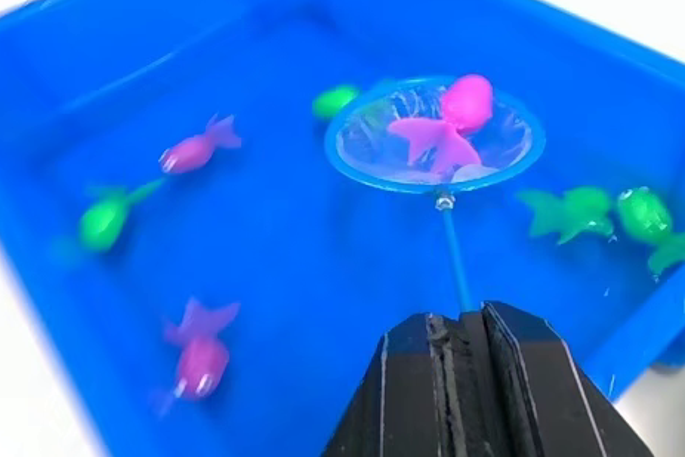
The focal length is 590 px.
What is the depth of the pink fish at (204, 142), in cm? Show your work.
Real size ≈ 3.8 cm
Edges: (161, 165), (232, 128)
Size in pixels = sqrt((232 - 161)^2 + (165 - 128)^2) = 80 px
Depth = focal length * real size / size in pixels = 590 * 3.8 / 80 = 28.0 cm
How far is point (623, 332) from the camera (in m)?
0.14
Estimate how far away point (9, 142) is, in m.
0.27
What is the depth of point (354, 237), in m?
0.23
